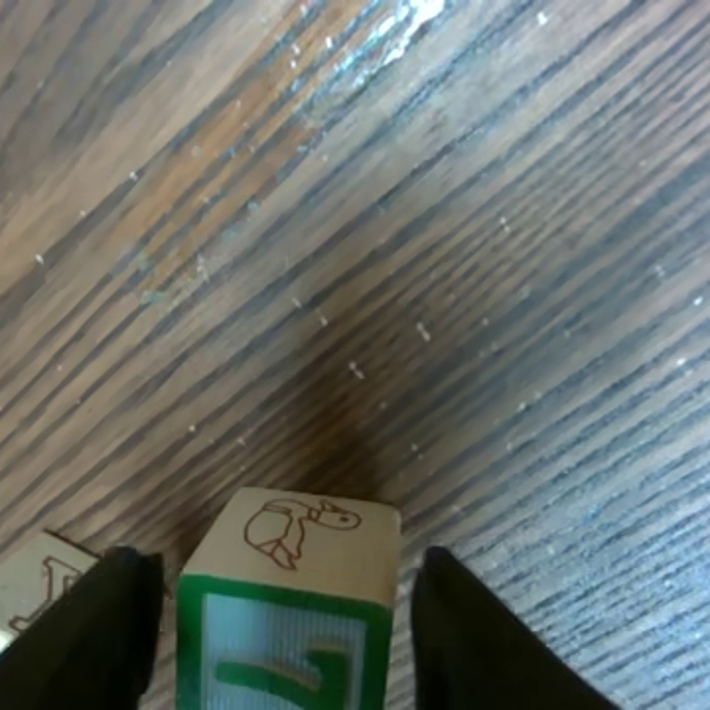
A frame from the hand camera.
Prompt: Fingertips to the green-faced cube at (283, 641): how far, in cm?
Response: 1.0 centimeters

